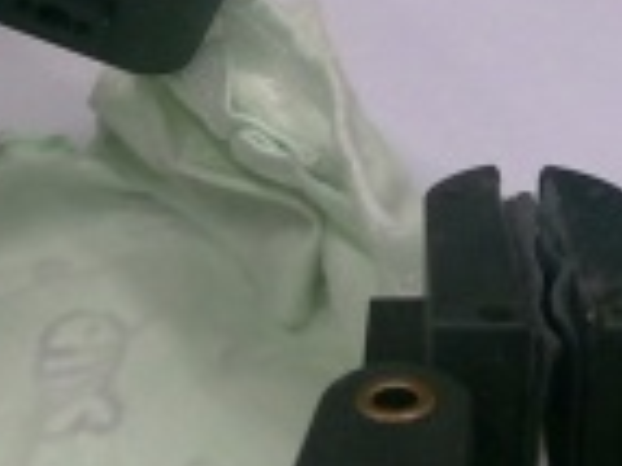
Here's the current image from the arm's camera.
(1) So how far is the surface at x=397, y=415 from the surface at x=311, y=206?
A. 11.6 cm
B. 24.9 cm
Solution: A
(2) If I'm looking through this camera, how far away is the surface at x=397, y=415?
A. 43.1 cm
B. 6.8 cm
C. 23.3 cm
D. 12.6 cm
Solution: B
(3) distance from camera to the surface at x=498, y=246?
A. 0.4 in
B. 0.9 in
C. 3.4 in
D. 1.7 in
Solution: C
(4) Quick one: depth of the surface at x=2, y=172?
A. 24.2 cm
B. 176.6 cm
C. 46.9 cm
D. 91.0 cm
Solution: A
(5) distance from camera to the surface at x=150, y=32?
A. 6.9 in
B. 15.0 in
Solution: A
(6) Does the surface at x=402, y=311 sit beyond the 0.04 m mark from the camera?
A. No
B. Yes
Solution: B
